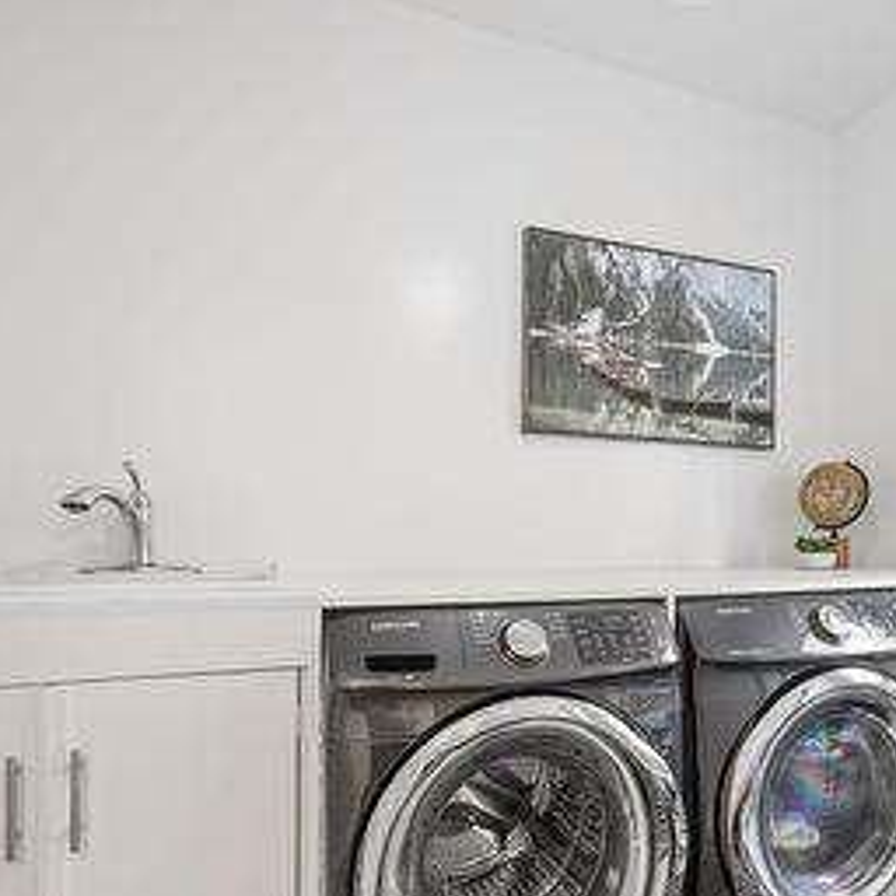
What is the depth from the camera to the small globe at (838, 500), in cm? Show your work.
Opposite edges: (796, 495), (870, 495)
Real size across the line of sight ≈ 25.2 cm
Apparent size = 870 − 796 = 74 px
Focal length ≈ 720 px
Distance from the camera = focal length × real size ÷ apparent size = 720 × 25.2 ÷ 74 = 245.2 cm
